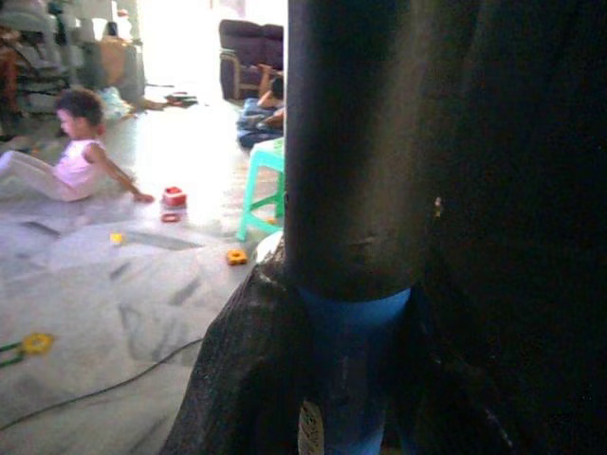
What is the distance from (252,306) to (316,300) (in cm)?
1.1

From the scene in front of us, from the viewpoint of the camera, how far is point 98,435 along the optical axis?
2.890 ft

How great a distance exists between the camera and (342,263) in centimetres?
6.1

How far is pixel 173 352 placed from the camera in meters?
1.105

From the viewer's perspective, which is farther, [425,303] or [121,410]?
[121,410]

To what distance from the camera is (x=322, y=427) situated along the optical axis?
7.8 centimetres

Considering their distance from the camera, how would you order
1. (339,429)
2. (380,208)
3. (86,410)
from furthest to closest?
(86,410)
(339,429)
(380,208)

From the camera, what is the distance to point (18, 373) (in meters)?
0.996

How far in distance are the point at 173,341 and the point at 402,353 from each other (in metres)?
1.183

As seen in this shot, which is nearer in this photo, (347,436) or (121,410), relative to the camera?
(347,436)

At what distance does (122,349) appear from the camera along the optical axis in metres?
1.094

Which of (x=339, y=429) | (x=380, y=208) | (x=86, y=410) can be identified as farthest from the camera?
(x=86, y=410)

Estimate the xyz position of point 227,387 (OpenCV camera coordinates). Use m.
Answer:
(-0.011, 0.024, 0.056)

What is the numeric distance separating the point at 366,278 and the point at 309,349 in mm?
17

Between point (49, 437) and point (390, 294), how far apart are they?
110.1cm

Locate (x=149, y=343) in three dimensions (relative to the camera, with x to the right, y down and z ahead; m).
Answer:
(-0.450, 0.349, 1.121)

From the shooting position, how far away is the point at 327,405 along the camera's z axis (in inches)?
2.96

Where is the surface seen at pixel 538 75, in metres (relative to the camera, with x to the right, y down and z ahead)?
(0.301, -0.191, 0.493)

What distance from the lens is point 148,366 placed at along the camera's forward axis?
3.450 ft

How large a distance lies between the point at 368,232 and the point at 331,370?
30 millimetres

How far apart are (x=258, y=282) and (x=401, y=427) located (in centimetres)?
3.9

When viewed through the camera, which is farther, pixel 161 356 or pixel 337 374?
pixel 161 356

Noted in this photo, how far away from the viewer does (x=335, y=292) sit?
6.4 centimetres
